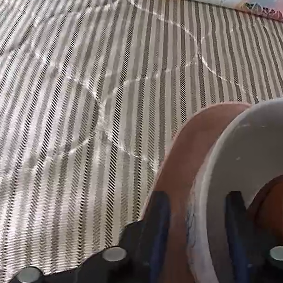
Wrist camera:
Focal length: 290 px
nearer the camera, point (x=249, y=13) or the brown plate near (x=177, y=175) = The brown plate near (x=177, y=175)
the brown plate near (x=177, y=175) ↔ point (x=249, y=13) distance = 24.2 cm
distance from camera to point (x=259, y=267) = 7.0 cm
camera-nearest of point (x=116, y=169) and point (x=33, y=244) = Point (x=33, y=244)
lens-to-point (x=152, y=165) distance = 18.7 cm
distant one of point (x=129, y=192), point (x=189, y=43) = Point (x=189, y=43)
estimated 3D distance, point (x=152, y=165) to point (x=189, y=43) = 12.2 cm
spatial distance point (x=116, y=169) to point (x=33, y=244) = 7.2 cm
